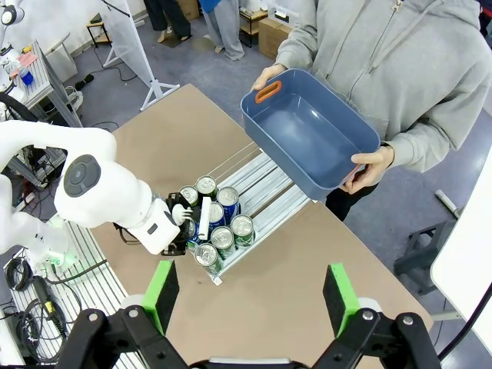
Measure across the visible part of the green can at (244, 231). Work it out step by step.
Real size: about 4.5 cm
Opposite edges: (234, 234), (253, 229)
Size in the image = sqrt((253 - 234)^2 + (234 - 229)^2) = 20 px
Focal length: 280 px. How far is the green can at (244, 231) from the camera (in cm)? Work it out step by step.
Distance = focal length * real size / size in the image = 280 * 4.5 / 20 = 63.0 cm
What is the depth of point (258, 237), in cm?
74.7
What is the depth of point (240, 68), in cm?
226.8
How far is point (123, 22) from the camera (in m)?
1.500
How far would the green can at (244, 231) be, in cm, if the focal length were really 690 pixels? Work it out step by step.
Distance = focal length * real size / size in the image = 690 * 4.5 / 20 = 155.2 cm
